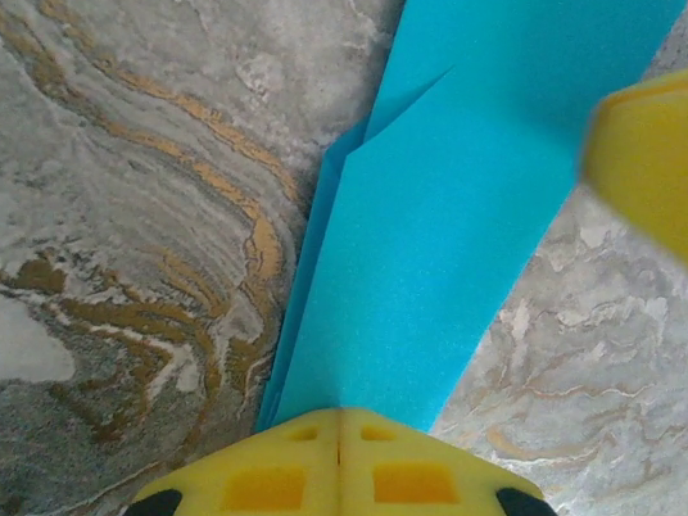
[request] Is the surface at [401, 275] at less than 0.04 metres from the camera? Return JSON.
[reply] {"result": false}
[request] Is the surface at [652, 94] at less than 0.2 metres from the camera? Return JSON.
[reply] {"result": true}
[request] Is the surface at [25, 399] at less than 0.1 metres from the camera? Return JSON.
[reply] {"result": true}
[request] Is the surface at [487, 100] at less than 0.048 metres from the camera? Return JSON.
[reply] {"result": false}
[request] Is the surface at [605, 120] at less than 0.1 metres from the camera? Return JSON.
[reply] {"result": true}
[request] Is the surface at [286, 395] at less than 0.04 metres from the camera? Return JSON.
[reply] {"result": false}
